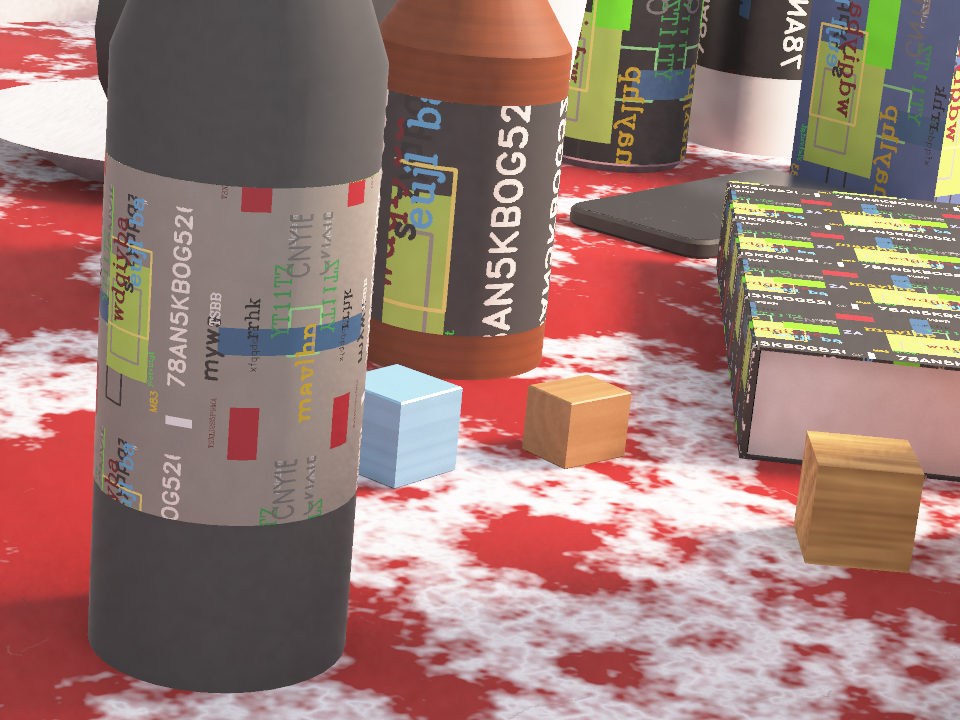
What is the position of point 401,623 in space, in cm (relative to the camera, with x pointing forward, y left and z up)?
(52.4, 1.9, -6.4)

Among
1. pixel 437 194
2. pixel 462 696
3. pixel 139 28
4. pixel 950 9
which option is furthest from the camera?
pixel 950 9

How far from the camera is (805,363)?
65.2 centimetres

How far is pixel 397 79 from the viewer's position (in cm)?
69.0

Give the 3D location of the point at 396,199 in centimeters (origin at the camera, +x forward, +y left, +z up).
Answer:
(69.9, 2.7, 5.2)

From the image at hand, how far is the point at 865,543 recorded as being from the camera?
0.581m

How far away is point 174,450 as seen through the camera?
0.464 metres

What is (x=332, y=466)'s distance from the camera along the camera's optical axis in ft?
1.566

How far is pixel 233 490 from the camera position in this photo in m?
0.466

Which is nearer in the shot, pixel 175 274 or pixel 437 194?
pixel 175 274

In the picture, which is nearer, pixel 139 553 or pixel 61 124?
pixel 139 553

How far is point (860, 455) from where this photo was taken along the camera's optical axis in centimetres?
58.6

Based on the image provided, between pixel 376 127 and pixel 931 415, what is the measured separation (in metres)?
0.257

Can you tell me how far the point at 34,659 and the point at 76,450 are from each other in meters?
0.137

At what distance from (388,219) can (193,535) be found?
25.1 centimetres

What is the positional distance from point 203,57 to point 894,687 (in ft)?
0.724

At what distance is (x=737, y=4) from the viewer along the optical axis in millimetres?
1094

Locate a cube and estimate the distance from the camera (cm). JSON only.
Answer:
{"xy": [408, 426], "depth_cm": 60.6}
